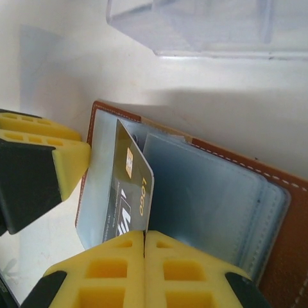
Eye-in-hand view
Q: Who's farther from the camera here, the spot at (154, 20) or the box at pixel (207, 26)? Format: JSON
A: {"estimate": "spot at (154, 20)"}
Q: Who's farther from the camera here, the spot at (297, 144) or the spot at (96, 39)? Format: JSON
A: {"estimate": "spot at (96, 39)"}
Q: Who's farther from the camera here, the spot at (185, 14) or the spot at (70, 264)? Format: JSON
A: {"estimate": "spot at (185, 14)"}
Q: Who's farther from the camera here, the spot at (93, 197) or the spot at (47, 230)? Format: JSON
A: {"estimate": "spot at (47, 230)"}
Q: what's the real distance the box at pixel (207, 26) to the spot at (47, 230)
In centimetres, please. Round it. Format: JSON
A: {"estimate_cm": 23}
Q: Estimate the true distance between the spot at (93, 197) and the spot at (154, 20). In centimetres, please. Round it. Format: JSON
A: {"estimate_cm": 11}
